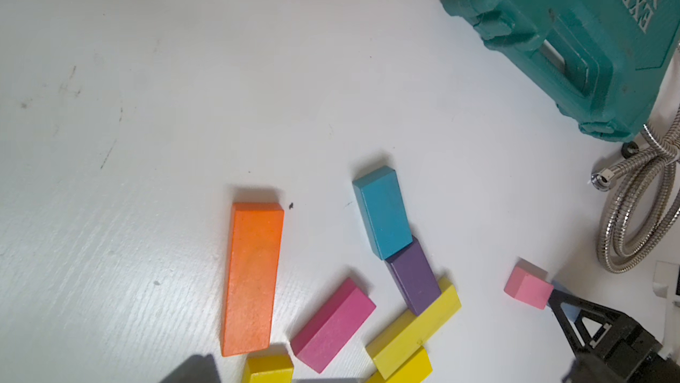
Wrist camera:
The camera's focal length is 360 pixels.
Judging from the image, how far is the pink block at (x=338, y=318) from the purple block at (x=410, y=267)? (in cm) ~6.6 cm
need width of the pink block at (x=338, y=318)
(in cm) roughly 3.2 cm
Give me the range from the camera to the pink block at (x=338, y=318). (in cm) Approximately 26.1 cm.
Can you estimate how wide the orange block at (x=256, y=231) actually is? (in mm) I'd put it at 28 mm.
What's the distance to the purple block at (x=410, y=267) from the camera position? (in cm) I'd estimate 28.8 cm.
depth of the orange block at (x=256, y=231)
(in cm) Roughly 21.5 cm.
